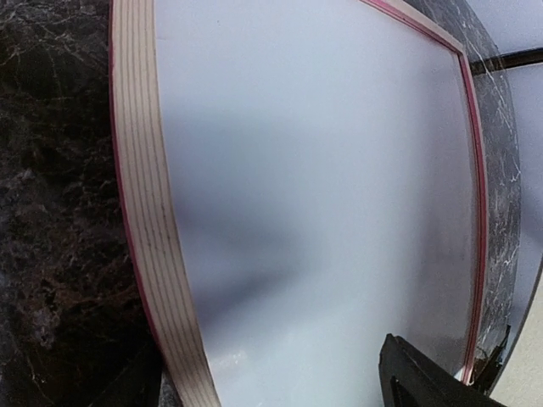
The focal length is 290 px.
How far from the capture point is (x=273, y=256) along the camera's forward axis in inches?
4.89

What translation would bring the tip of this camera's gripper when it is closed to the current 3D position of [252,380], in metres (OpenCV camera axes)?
(-0.008, 0.027, 0.026)

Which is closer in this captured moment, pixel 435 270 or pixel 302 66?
pixel 302 66

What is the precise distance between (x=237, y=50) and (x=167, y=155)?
56 mm

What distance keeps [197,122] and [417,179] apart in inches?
6.42

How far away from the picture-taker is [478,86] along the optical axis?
1.014 ft

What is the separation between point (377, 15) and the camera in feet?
0.560

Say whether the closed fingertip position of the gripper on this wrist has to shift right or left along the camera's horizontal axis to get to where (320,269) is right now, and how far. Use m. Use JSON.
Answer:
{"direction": "right", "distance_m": 0.025}

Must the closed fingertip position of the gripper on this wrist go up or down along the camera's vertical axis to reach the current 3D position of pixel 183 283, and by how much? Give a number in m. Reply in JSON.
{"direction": "up", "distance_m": 0.027}

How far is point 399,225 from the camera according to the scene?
0.178 metres

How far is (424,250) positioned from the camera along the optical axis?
0.656 feet

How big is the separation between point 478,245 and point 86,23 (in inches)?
15.91

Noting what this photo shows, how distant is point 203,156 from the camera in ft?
0.352

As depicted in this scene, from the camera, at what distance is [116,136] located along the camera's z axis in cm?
8.3

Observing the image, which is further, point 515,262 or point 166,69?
point 515,262

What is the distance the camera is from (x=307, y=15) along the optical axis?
0.444ft

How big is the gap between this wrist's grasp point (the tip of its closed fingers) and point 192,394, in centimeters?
3.5

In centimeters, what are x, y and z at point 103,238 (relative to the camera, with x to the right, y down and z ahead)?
(-5.5, 1.2, 9.0)

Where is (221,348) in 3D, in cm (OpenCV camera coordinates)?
(-1.8, 6.0, 11.1)

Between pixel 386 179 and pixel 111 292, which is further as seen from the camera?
pixel 386 179

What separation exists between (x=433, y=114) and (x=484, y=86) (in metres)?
0.258

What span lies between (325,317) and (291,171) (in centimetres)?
7.7

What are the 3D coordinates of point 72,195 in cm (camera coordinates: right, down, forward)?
(-6.5, -0.3, 8.4)

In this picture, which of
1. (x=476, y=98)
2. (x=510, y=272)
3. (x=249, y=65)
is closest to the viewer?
(x=249, y=65)

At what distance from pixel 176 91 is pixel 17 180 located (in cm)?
6.6

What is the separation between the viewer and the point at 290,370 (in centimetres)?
13.0

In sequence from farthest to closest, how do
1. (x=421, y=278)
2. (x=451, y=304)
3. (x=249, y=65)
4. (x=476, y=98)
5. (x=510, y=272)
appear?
(x=510, y=272) → (x=476, y=98) → (x=451, y=304) → (x=421, y=278) → (x=249, y=65)
